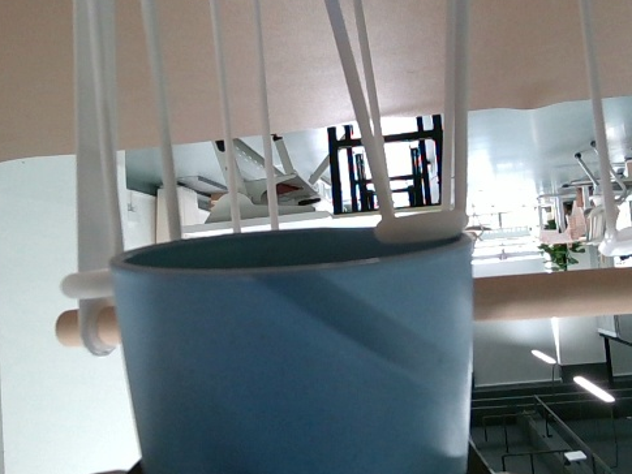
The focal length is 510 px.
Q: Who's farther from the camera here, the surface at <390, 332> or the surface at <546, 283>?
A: The surface at <546, 283> is the farther one.
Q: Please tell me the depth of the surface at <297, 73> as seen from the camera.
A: 39.3 cm.
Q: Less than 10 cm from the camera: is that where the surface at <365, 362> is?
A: yep
